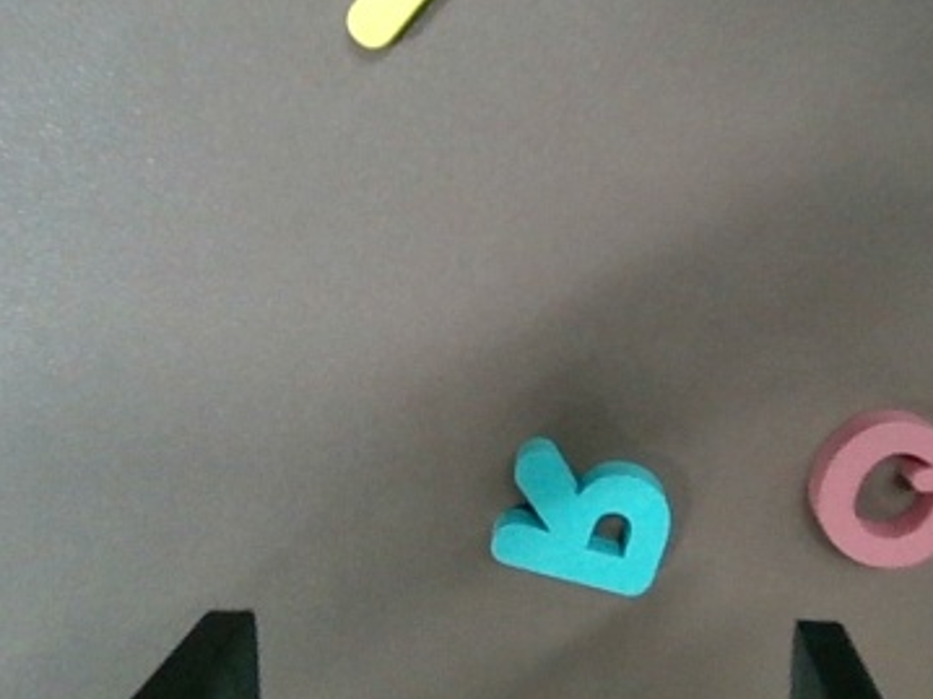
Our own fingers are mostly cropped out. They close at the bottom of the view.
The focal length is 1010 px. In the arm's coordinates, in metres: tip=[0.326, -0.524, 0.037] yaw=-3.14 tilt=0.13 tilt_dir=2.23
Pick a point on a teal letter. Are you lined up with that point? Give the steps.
Teal letter: pixel (588, 521)
Going straight down, the gripper lands at: (521, 567)
Error right in the picture ≈ 0.014 m
Error up in the picture ≈ 0.010 m
Picture right, in the arm's axes = (cos(yaw), sin(yaw)) = (cos(-3.14), sin(-3.14)) = (-1.000, -0.002)
Picture up, in the arm's axes = (-sin(yaw), cos(yaw)) = (0.002, -1.000)
Move = error right · picture right + error up · picture up = 0.014 · (-1.000, -0.002) + 0.010 · (0.002, -1.000) = (-0.014, -0.010) m
Target = tip + move = (0.326, -0.524) + (-0.014, -0.010) = (0.312, -0.534) m
Length of the move = √((-0.014)² + (-0.010)²) = 0.017 m
Lined up (within 0.02 m)? 0.017 < 0.02, so yes
